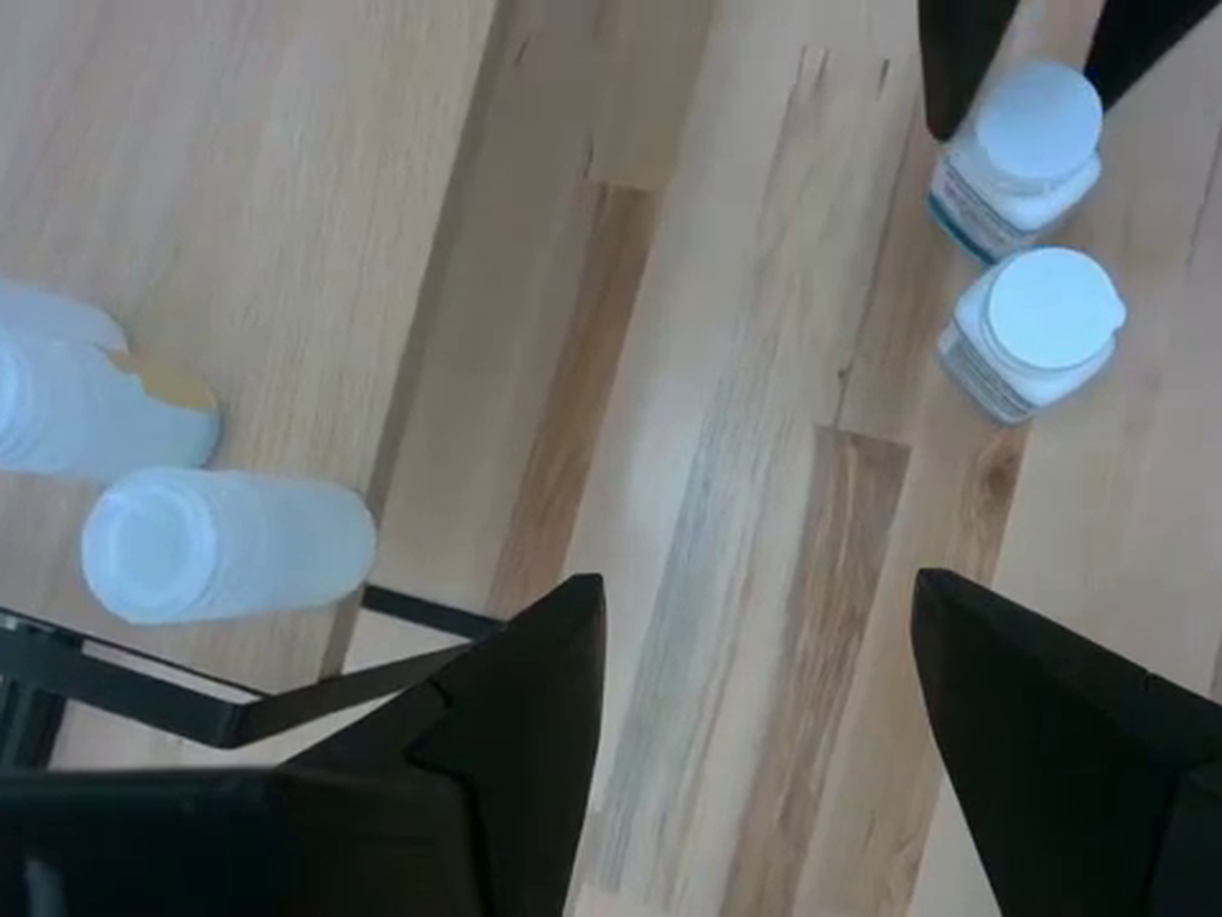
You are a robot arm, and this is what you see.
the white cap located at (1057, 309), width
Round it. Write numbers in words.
four centimetres
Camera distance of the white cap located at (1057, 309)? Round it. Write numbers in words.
twenty-six centimetres
